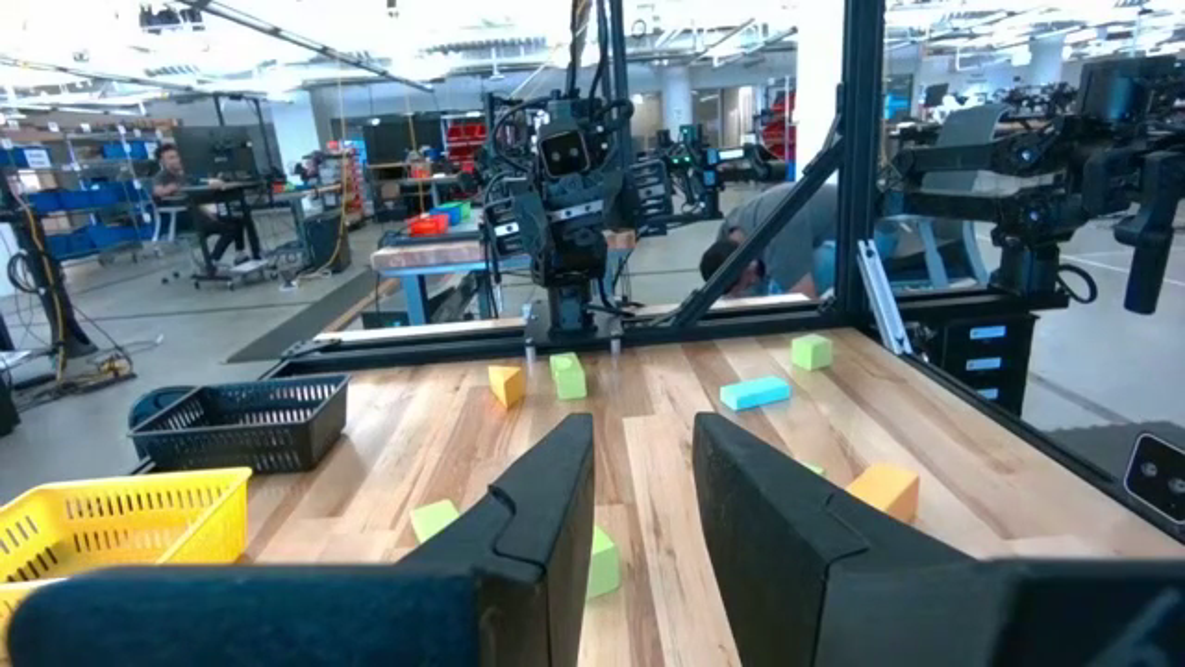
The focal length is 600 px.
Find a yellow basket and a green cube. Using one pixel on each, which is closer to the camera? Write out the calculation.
Yellow basket: pixel (145, 519), depth: about 42.0 cm
Green cube: pixel (606, 558), depth: about 34.9 cm
Depths: 34.9 < 42.0
Answer: green cube
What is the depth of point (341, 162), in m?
4.747
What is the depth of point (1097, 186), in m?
0.622
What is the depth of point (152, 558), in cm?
41.0
